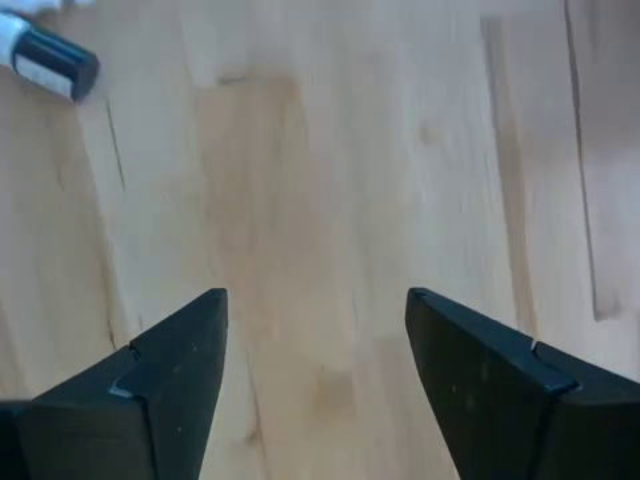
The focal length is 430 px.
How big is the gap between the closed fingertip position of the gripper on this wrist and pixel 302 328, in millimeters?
88

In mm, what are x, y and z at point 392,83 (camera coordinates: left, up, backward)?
(-32, 69, -193)

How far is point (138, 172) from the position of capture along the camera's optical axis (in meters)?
0.170

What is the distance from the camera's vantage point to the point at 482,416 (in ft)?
0.257

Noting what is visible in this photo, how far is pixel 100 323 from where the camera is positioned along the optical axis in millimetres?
172

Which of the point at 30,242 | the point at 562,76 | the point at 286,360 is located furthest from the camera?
the point at 562,76

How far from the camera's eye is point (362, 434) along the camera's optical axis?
0.206m

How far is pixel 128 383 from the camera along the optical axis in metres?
0.059

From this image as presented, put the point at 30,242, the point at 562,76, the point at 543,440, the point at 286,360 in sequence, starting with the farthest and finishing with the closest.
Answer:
the point at 562,76
the point at 286,360
the point at 30,242
the point at 543,440

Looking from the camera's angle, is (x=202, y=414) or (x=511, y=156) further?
(x=511, y=156)

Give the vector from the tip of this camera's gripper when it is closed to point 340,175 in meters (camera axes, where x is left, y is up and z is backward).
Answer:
(-0.007, 0.046, -0.082)

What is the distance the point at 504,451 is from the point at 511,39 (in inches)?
7.58

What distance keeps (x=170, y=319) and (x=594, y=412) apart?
7.0cm

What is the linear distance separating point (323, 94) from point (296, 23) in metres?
0.031

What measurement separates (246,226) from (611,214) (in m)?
0.184

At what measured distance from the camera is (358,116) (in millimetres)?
191

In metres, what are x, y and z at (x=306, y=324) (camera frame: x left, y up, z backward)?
(0.007, -0.038, -0.194)

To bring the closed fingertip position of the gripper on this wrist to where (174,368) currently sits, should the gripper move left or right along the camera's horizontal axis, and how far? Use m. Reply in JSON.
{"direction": "left", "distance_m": 0.024}

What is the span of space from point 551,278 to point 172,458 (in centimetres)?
21.0

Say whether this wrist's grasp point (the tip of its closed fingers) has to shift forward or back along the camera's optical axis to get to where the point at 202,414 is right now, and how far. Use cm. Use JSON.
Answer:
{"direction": "back", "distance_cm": 3.0}

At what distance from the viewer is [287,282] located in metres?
0.190

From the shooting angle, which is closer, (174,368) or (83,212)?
(174,368)

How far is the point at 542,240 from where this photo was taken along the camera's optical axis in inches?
8.66

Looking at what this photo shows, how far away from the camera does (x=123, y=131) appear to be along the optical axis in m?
0.167

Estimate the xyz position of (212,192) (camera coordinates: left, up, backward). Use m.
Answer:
(0.045, 0.020, -0.178)

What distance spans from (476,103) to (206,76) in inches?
4.81

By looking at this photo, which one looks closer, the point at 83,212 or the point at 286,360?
the point at 83,212
